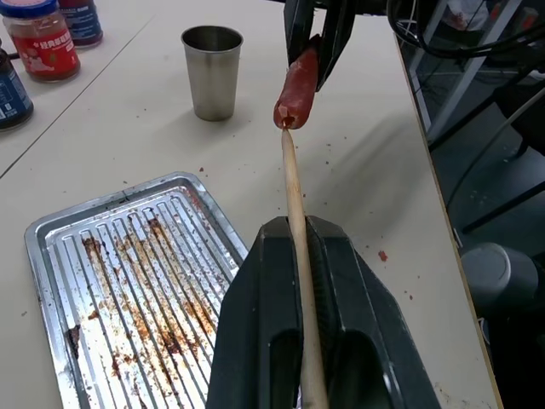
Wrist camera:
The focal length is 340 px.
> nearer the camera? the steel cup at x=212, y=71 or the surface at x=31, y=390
the surface at x=31, y=390
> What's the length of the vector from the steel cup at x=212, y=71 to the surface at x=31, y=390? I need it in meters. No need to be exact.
roughly 0.29m
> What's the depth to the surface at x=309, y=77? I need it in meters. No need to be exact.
roughly 0.15m
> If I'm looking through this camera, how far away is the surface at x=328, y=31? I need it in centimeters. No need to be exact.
roughly 17cm
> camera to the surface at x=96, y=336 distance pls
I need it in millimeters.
roughly 208mm
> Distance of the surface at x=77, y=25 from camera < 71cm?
yes
